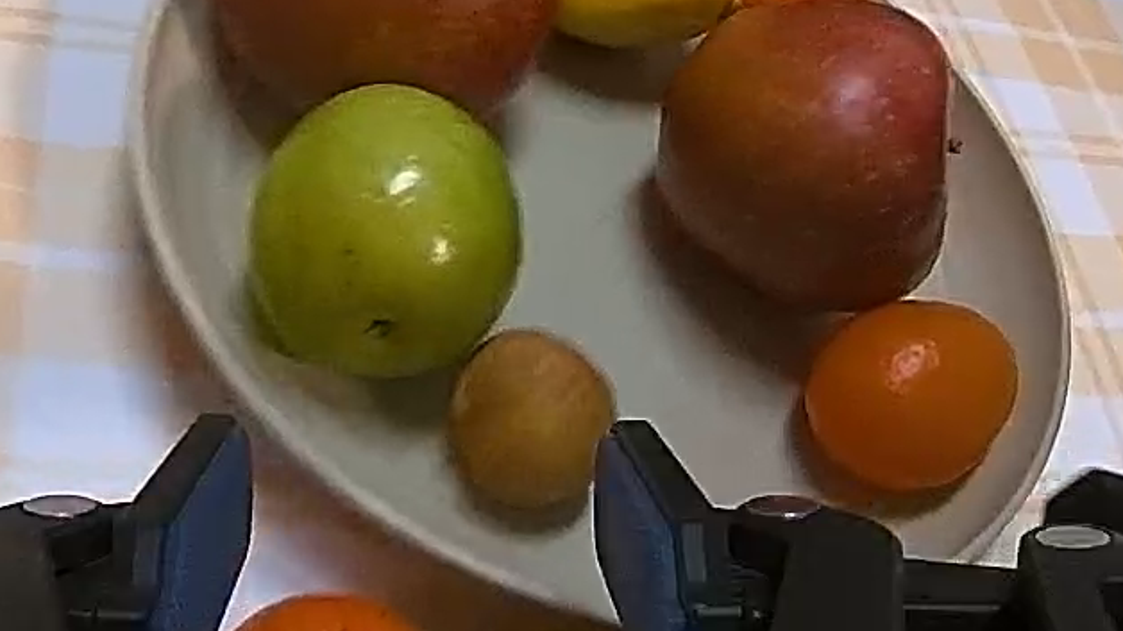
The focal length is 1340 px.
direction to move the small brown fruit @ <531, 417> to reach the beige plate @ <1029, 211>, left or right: right
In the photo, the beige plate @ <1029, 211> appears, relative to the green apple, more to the right.
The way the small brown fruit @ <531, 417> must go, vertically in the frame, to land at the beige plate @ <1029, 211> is up.
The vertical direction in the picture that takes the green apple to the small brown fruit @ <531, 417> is down.
